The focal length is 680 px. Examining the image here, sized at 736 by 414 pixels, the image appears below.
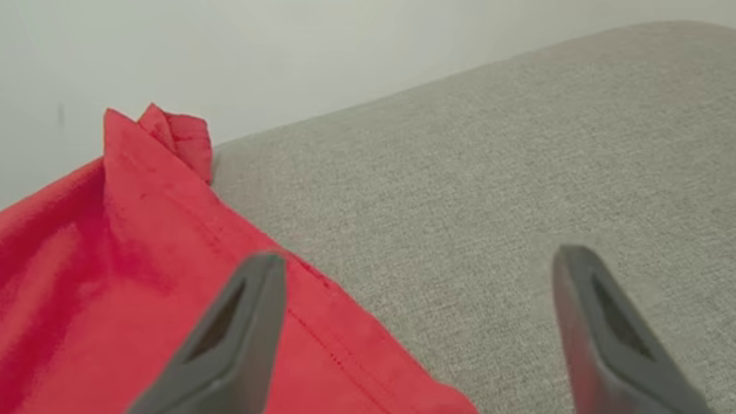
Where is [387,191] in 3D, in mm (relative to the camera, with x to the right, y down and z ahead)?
(10, -7, 315)

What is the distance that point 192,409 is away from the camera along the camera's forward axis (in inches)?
3.13

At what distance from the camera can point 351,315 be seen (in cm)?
23.2

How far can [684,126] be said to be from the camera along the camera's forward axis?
1.003 feet

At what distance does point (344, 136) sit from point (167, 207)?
11.9cm

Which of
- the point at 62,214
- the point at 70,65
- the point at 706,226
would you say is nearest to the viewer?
the point at 706,226

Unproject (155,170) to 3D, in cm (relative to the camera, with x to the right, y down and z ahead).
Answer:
(-9.7, -1.6, 32.2)

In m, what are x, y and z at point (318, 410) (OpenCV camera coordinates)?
(-0.014, 0.061, 0.199)

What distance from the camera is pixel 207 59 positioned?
1.902 ft

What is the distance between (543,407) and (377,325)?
6.5 cm

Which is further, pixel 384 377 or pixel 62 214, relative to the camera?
pixel 62 214

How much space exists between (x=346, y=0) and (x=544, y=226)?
1.215 ft

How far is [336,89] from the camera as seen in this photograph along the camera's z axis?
60.4 cm

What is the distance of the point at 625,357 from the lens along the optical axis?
0.080 meters

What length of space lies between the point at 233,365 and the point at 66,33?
541 millimetres

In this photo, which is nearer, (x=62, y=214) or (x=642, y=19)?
(x=62, y=214)

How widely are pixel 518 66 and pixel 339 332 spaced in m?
0.270

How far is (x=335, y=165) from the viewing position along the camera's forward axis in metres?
0.353

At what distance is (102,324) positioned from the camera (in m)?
0.276

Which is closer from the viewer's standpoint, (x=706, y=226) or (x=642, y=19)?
(x=706, y=226)

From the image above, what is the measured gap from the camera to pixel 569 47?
45.3cm

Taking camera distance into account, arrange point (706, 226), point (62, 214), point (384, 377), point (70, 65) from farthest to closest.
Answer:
point (70, 65) > point (62, 214) > point (706, 226) > point (384, 377)

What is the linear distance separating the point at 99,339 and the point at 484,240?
0.155m
